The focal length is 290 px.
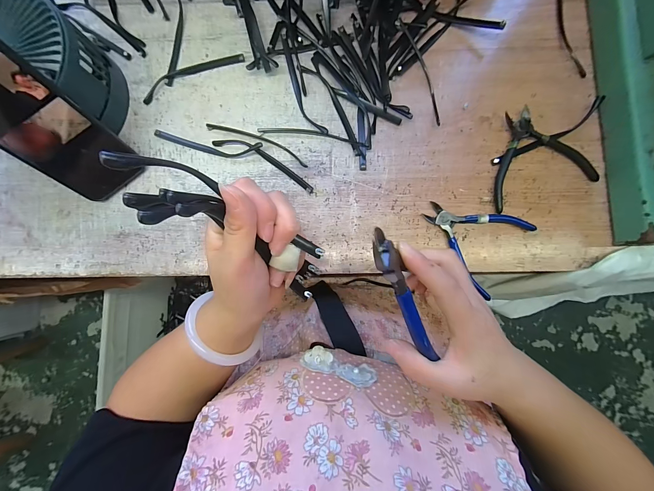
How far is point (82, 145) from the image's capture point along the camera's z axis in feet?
1.034

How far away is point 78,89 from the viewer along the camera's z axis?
304mm

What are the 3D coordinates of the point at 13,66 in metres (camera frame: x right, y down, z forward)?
(-0.270, -0.154, 0.251)

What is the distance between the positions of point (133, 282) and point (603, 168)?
92.9 centimetres

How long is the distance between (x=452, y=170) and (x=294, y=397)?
0.303 metres

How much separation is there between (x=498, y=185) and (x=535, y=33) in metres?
0.205

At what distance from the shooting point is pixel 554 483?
25.6 cm

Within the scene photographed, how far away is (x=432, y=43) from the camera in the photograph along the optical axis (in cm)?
36.4

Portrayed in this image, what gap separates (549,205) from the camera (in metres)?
0.348

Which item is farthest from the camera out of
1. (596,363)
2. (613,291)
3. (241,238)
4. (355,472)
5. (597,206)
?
(596,363)

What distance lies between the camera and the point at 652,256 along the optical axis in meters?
0.336

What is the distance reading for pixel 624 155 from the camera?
32.5 cm

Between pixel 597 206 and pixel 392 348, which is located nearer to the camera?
pixel 392 348

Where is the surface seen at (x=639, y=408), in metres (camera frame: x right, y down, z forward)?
(1.101, 0.575, 1.028)

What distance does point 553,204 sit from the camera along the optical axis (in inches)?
13.70

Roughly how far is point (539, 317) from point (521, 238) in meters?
0.916

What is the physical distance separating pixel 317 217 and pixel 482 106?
24.6 centimetres

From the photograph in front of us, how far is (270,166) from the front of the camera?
1.188 feet

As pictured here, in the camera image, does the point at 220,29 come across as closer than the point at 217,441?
No

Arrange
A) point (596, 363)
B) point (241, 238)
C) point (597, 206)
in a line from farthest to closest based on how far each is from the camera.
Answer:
1. point (596, 363)
2. point (597, 206)
3. point (241, 238)

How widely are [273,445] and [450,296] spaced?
156 mm

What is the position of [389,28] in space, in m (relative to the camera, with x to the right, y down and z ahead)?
(0.076, -0.267, 0.358)

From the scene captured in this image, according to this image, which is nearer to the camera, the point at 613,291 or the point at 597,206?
the point at 597,206
